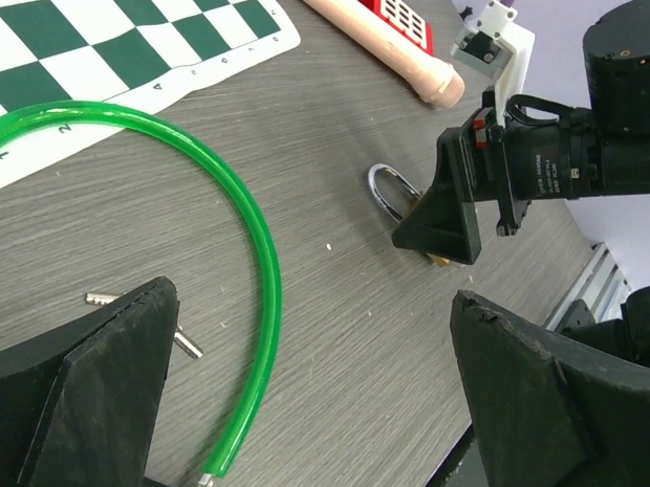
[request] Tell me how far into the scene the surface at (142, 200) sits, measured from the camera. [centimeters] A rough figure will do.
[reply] Looks like 28 cm.
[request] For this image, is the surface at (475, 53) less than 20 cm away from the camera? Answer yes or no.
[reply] no
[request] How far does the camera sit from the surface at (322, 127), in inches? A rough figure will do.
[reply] The surface at (322, 127) sits about 16 in away.
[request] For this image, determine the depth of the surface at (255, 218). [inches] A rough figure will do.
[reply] Roughly 12 in from the viewpoint.
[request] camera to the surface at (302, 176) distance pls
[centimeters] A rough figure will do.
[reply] About 37 cm from the camera.
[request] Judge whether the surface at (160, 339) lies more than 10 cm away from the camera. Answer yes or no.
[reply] yes
